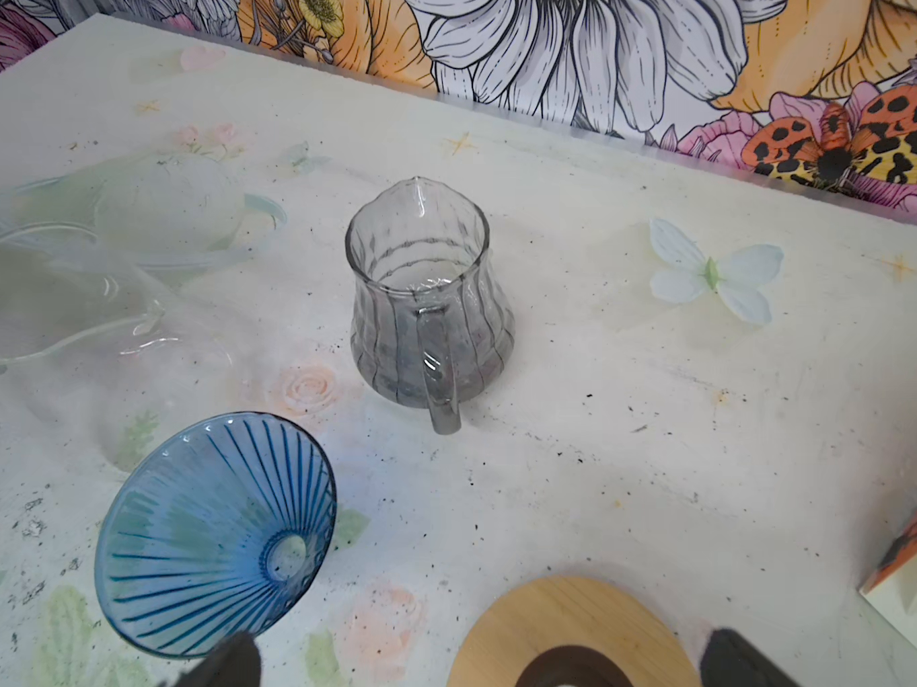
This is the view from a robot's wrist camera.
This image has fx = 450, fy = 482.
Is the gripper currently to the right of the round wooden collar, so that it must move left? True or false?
false
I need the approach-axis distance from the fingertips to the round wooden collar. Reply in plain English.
0.083 m along the approach axis.
